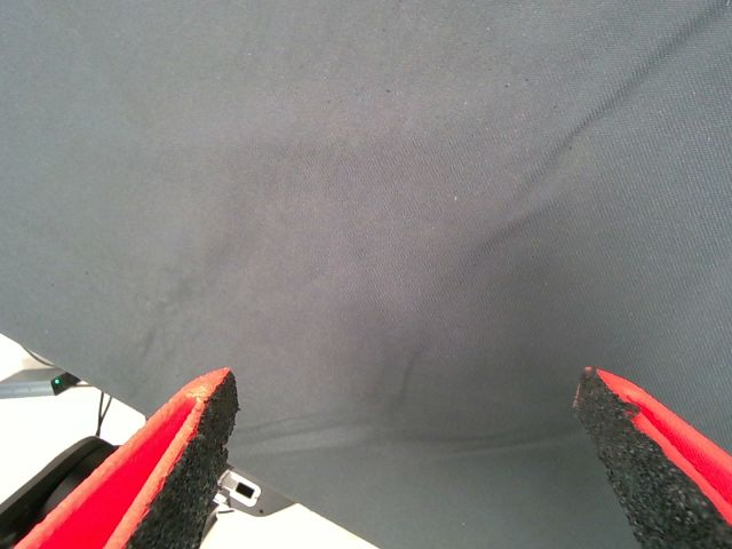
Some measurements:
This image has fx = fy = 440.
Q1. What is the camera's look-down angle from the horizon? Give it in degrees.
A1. 74°.

